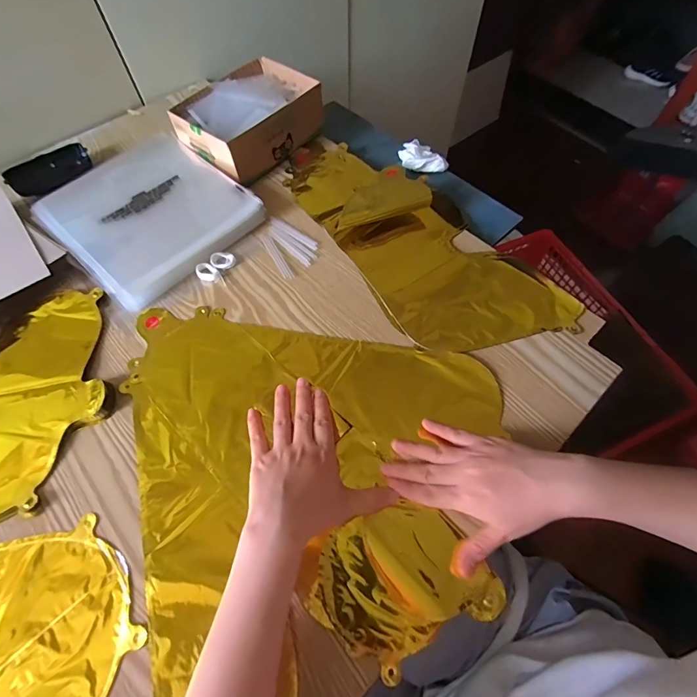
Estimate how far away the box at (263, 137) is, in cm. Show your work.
Edges: (197, 155), (320, 81)
Actual size: about 21.1 cm
Apparent size = sqrt((320 - 197)^2 + (155 - 81)^2) = 144 px
Focal length: about 390 px
Distance from the camera = focal length * actual size / apparent size = 390 * 21.1 / 144 = 57.1 cm
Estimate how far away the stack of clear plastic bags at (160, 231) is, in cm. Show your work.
Edges: (85, 270), (223, 172)
Actual size: about 22.1 cm
Apparent size = sqrt((223 - 85)^2 + (270 - 172)^2) = 169 px
Distance from the camera = focal length * actual size / apparent size = 390 * 22.1 / 169 = 51.0 cm
